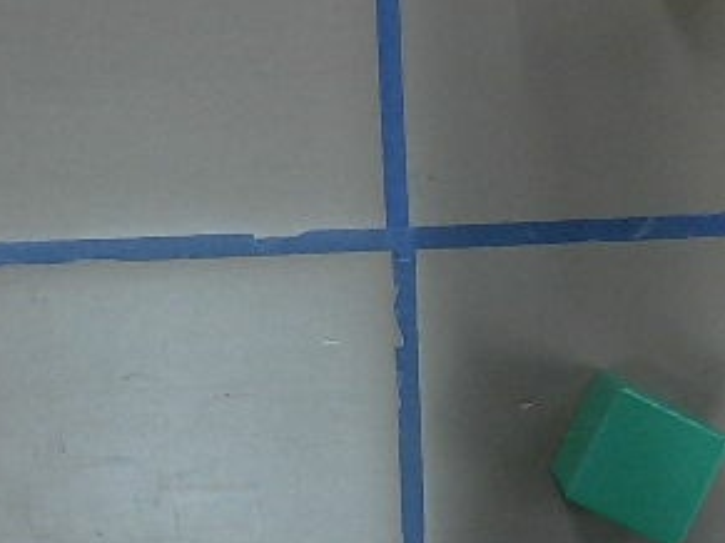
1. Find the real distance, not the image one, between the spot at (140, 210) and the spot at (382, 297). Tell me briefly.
That's roughly 110 mm.
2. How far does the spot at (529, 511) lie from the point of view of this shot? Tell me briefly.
About 499 mm.
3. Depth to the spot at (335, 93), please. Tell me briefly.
Estimated at 490 mm.
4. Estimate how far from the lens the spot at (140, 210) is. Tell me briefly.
The spot at (140, 210) sits about 496 mm away.
